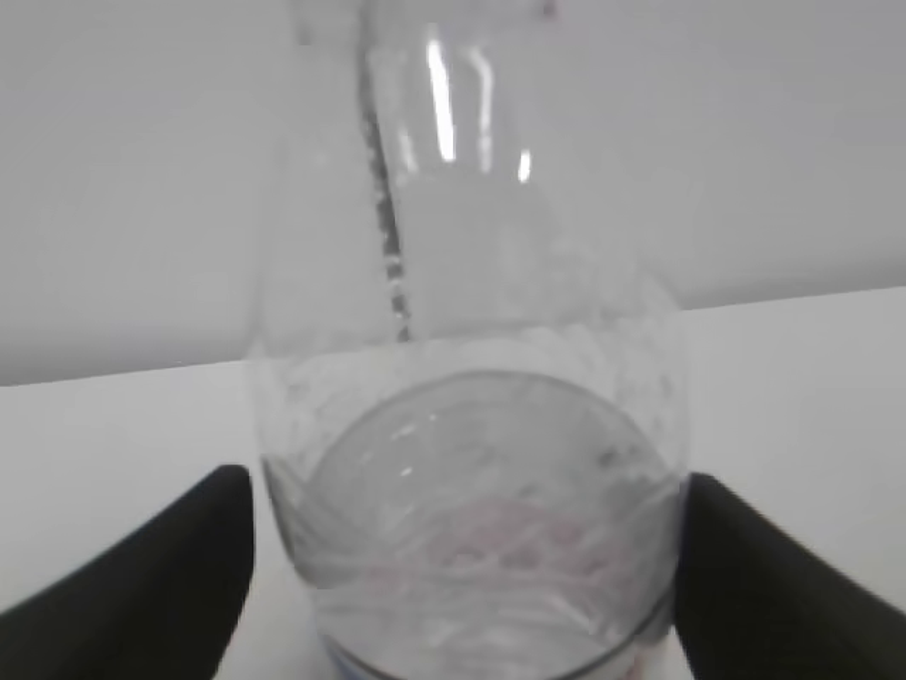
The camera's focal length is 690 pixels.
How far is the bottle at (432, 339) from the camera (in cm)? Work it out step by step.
True size ≈ 23.5 cm
Opposite edges: (255, 339), (680, 339)
Size in pixels = 680 − 255 = 425 px
Distance = focal length × true size ÷ size in pixels = 690 × 23.5 ÷ 425 = 38.2 cm
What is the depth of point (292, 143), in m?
0.341
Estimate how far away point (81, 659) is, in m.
0.067
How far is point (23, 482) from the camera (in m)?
0.313
